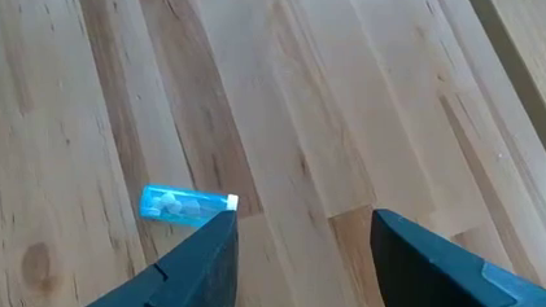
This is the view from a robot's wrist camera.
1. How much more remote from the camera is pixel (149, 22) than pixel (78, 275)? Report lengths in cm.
6.0 cm
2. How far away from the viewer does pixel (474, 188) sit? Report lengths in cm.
34.3 cm
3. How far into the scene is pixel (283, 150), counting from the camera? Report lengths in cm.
32.0 cm
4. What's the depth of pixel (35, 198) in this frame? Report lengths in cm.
27.5 cm
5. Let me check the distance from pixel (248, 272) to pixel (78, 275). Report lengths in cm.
11.0 cm
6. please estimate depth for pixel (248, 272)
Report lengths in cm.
28.9 cm
